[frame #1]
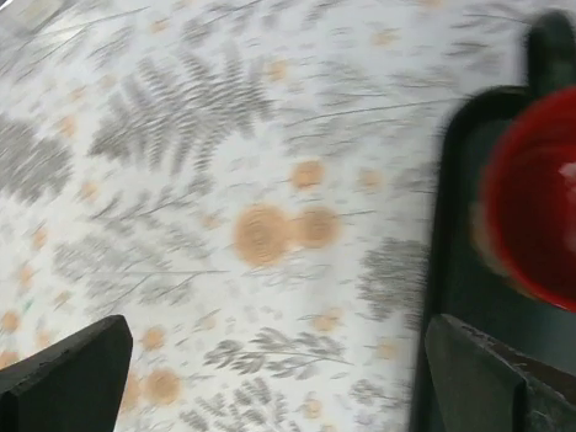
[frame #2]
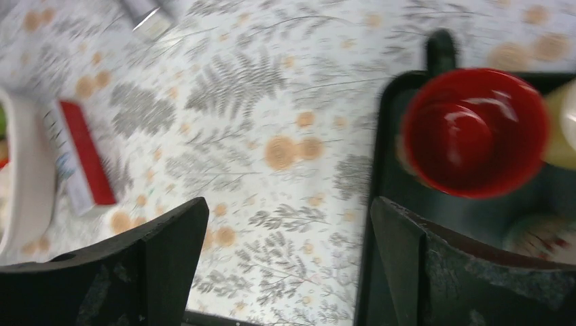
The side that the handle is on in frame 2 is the right.
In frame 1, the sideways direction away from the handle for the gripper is left.
